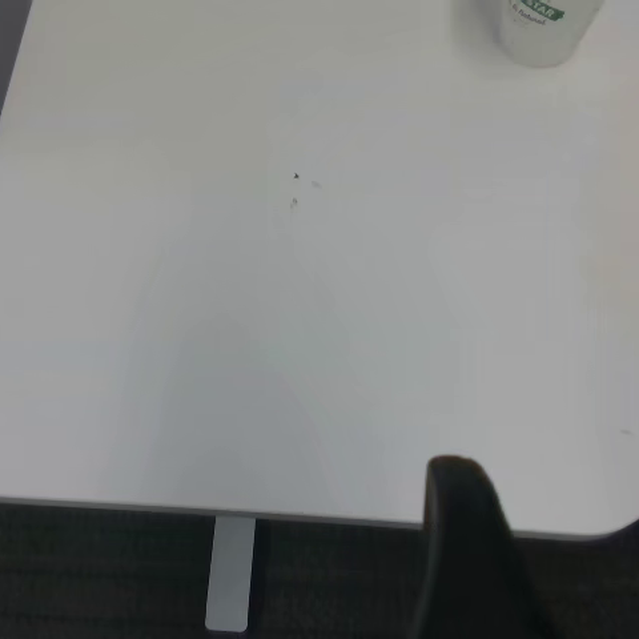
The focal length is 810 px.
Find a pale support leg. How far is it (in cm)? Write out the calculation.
Location: (228, 602)
Edges: (210, 572), (250, 576)
Size in the image = √((250 − 210)² + (576 − 572)²) = 40 px
Actual size ≈ 6.5 cm
Distance = focal length × actual size ÷ size in the image = 810 × 6.5 ÷ 40 = 131.6 cm
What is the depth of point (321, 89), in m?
0.609
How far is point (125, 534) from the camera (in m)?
1.363
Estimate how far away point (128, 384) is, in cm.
51.2
